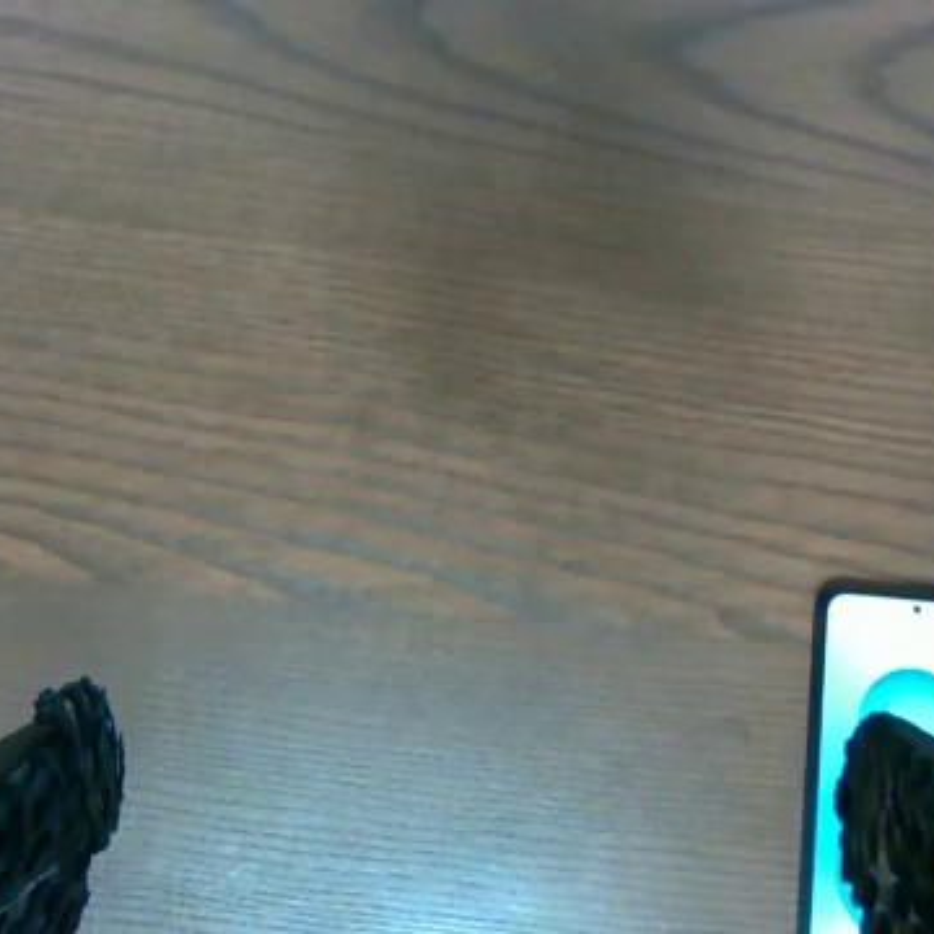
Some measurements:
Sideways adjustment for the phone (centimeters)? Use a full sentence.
Taken left-right from the claw, the phone is located 16.7 cm to the right.
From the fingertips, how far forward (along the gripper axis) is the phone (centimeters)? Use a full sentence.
Measured along the approach axis, the fingertips are short of the phone by 18.9 cm.
